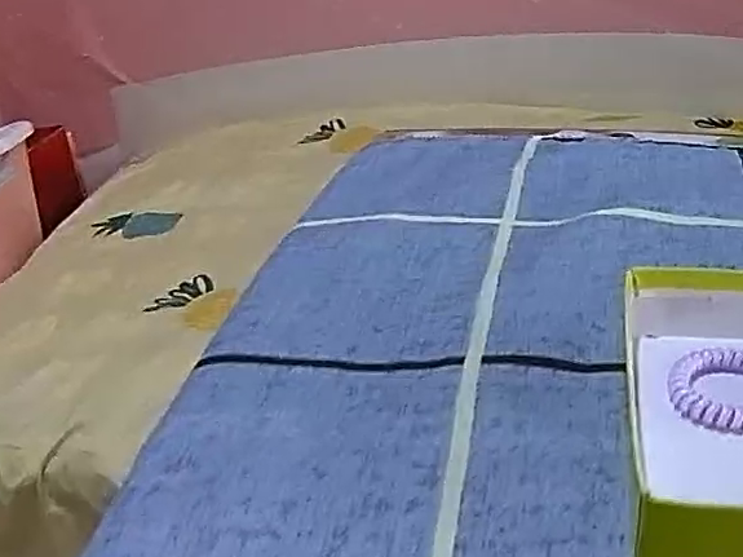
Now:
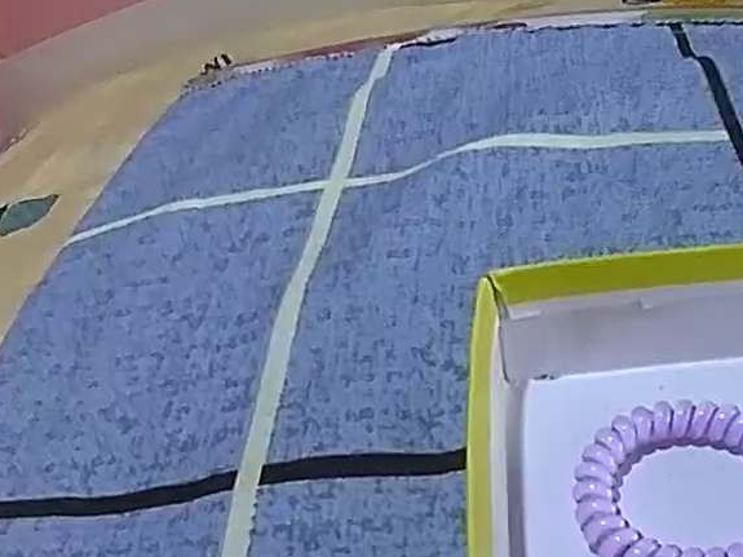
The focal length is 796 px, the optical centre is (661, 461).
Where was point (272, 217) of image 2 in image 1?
[464, 235]
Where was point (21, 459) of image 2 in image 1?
[293, 339]
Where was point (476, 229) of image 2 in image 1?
[606, 260]
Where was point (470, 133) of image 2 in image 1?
[600, 204]
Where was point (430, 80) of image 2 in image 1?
[568, 166]
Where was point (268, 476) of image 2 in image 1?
[486, 360]
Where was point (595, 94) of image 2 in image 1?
[682, 191]
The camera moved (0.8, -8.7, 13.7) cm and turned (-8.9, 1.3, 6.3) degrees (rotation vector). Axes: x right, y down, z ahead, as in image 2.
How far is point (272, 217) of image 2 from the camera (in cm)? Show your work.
Same point in image 1: (464, 235)
Lens distortion: too large to triangulate
Depth by eye ≈ 26.3 cm
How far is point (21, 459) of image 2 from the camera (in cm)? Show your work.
Same point in image 1: (293, 339)
Lens distortion: too large to triangulate
Depth by eye ≈ 18.2 cm
